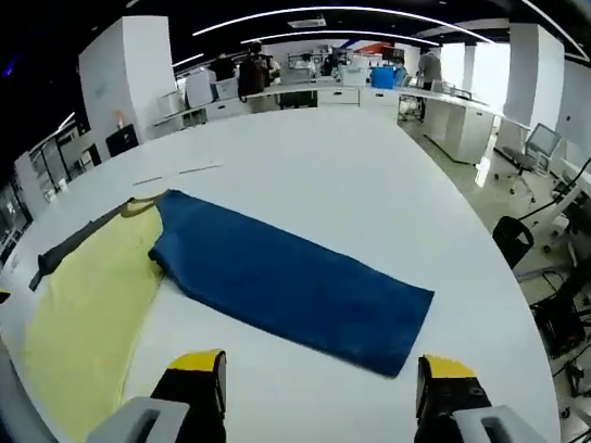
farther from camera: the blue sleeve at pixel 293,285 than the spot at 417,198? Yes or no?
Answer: No
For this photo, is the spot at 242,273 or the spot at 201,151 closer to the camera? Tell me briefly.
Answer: Should be the spot at 242,273.
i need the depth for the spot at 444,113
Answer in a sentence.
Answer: The depth is 2273 mm.
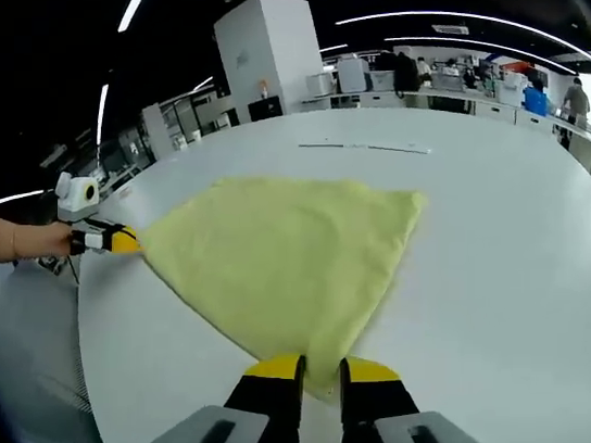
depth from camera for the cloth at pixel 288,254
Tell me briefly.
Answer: About 204 mm.
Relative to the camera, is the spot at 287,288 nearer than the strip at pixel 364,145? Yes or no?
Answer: Yes
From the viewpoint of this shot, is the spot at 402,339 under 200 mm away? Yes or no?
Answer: Yes
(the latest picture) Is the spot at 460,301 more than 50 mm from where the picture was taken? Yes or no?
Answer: Yes
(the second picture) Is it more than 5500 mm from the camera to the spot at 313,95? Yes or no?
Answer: No
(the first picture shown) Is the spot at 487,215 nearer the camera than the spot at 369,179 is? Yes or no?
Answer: No
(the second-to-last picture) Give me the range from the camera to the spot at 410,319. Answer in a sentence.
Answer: Its depth is about 165 mm.
